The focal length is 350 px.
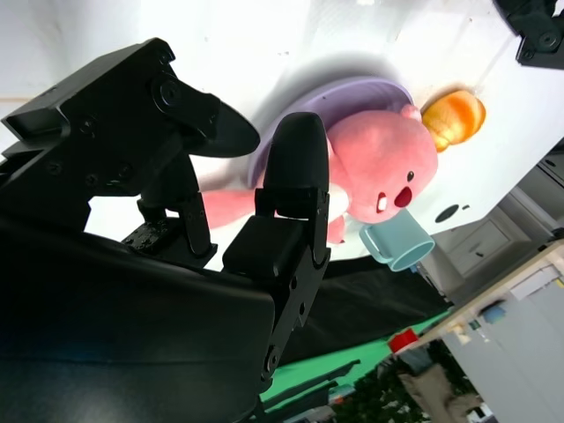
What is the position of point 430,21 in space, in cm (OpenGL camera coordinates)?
(13.6, 17.9, -31.9)

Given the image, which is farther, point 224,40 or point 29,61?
point 224,40

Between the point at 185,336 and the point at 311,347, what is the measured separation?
2.758 feet

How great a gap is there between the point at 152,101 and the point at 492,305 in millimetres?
2535

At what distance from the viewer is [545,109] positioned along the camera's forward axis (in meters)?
0.556

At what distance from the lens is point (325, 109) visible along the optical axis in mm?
340

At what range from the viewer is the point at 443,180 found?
0.596m

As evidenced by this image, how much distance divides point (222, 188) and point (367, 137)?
0.527ft

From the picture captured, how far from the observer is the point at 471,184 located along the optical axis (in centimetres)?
67.1

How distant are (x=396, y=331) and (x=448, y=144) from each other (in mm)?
735

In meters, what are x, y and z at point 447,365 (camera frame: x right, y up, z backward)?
(1.602, -1.489, -3.389)

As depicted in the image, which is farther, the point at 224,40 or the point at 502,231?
the point at 502,231

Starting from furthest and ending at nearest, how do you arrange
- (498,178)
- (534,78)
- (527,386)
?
(527,386) → (498,178) → (534,78)

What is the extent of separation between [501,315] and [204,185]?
239.2 cm

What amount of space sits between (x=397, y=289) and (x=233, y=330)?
111.4 cm

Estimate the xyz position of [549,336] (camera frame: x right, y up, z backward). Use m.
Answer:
(1.520, -0.701, -1.969)

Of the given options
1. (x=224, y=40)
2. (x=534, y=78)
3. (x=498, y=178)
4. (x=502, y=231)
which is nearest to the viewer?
(x=224, y=40)

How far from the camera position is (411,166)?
31.1 cm

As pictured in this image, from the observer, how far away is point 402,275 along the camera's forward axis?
115.6 cm

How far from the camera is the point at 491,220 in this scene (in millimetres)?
1880

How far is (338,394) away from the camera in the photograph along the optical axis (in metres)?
1.269

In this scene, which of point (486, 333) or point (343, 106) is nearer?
point (343, 106)

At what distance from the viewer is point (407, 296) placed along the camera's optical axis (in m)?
1.110
